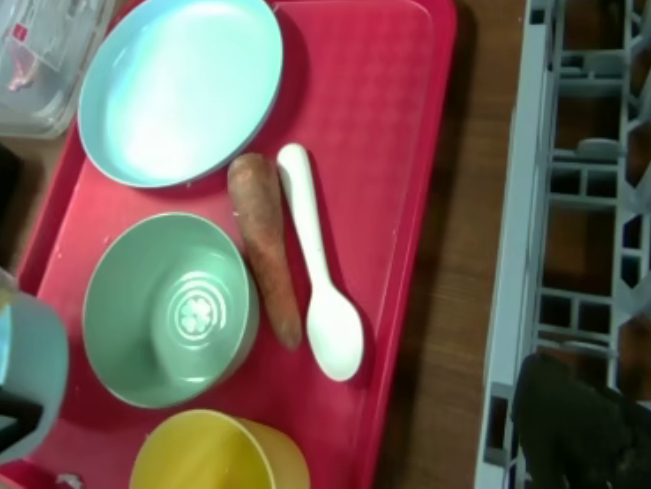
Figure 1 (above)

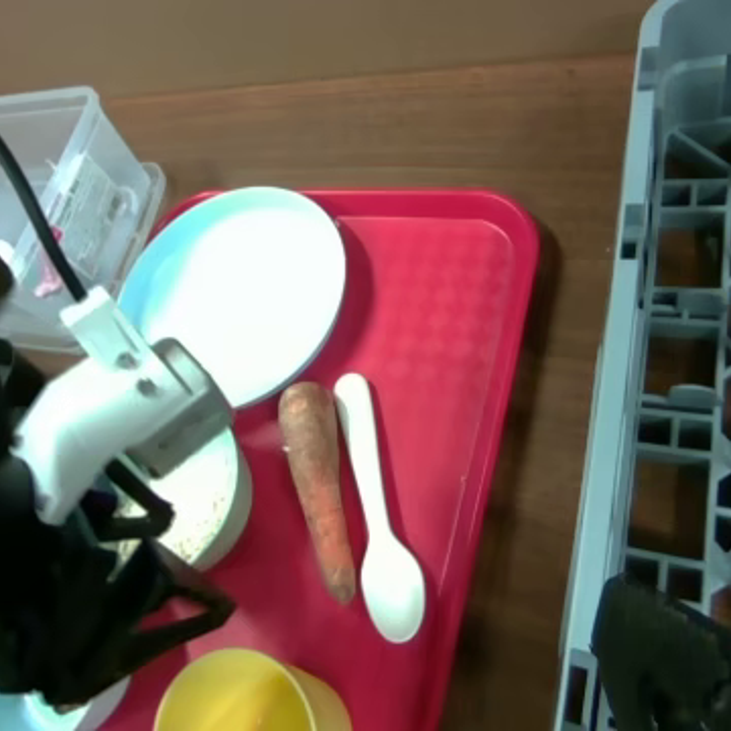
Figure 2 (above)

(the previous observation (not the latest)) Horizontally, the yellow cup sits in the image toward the left.
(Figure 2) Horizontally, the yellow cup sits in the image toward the left.
